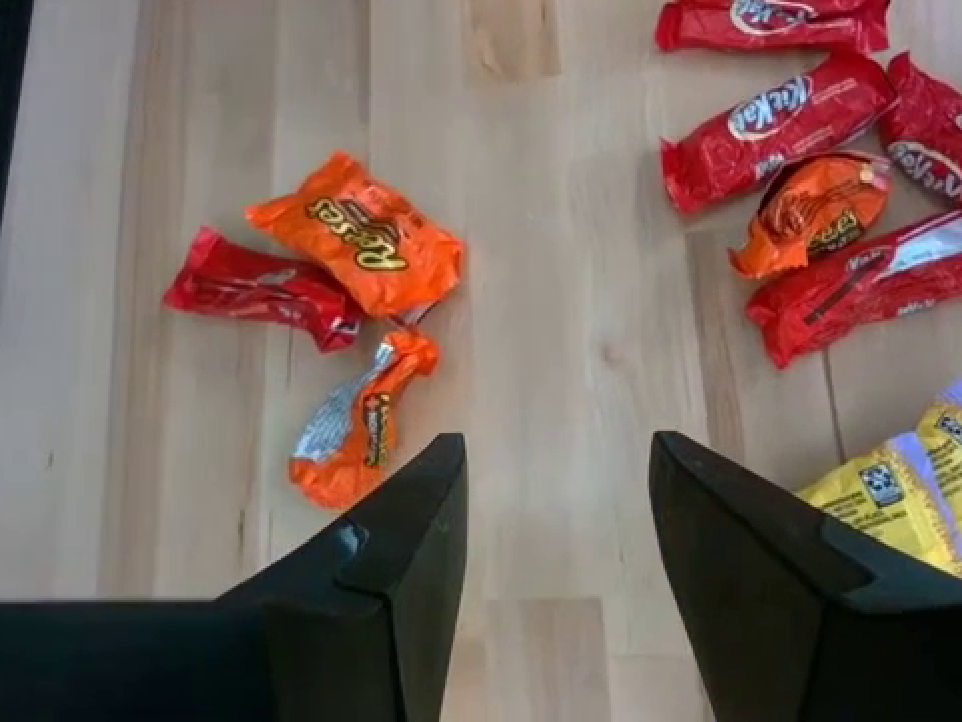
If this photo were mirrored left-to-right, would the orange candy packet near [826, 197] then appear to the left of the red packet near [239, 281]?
yes
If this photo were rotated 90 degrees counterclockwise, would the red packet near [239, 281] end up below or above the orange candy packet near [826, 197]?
below
